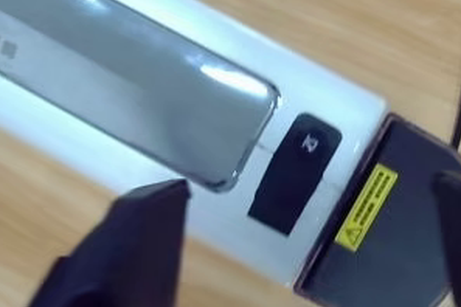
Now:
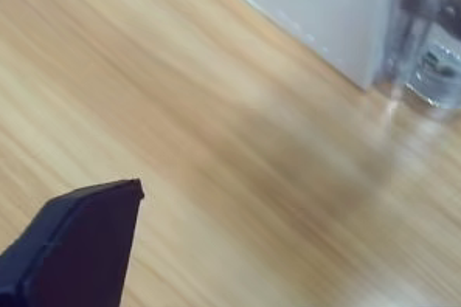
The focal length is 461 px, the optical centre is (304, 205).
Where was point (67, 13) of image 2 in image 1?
[55, 237]
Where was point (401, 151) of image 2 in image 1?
hidden
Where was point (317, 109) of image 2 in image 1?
[265, 280]
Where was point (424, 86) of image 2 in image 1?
hidden
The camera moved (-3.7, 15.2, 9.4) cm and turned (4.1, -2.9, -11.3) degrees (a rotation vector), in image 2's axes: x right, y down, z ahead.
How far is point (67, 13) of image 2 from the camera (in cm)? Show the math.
In image 1: (55, 237)
Lens distortion: small
With the camera's turn undone = (55, 237) rotated by (-4.1, 2.9, 11.3) degrees = (79, 223)
Shift in y = 223 - 13 = 210 px
Pixels from centre = 223 - 205 = 18 px
Depth = (focal length × move down - pixels from centre × move ahead) / shift = (461 × 15.2 - 18 × 9.4) / 210 = (7007.2 - 169.2) / 210 = 6838 / 210 = 32.6 cm
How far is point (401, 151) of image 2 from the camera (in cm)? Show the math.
In image 1: hidden, so can't triangulate
Estimated depth ≈ 29.9 cm
